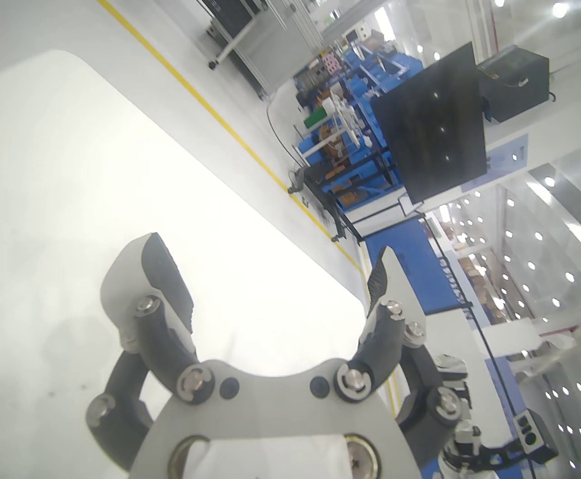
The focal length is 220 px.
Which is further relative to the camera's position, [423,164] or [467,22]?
[467,22]

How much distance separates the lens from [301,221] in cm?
242.5

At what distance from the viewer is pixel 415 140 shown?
2.096 metres

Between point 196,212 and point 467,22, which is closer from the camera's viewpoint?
point 196,212

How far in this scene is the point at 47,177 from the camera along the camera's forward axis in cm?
20.2

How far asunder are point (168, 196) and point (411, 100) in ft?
7.614

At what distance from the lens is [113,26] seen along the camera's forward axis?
4.198ft

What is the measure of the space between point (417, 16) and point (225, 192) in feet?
21.273

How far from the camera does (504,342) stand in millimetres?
3619

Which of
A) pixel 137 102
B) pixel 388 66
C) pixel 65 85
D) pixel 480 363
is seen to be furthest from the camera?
pixel 388 66

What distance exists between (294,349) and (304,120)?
482.2 centimetres

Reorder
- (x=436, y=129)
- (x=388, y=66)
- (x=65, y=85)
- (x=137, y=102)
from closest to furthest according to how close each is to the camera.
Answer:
(x=65, y=85)
(x=137, y=102)
(x=436, y=129)
(x=388, y=66)

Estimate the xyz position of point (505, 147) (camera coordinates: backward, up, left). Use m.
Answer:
(-2.534, 1.173, -2.844)

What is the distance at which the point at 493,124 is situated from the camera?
8.348 feet

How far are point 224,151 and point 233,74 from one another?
4.754ft

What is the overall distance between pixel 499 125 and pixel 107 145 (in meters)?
3.933

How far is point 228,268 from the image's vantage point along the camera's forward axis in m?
0.360

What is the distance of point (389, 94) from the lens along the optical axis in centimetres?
181.3

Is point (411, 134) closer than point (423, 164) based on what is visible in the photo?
Yes

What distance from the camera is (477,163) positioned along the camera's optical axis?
7.345 ft

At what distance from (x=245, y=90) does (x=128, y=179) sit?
2.934 meters

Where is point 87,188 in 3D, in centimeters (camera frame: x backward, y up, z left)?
(-23.1, 5.7, 21.6)

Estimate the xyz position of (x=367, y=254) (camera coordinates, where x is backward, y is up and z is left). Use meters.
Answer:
(-3.698, -0.251, -1.468)
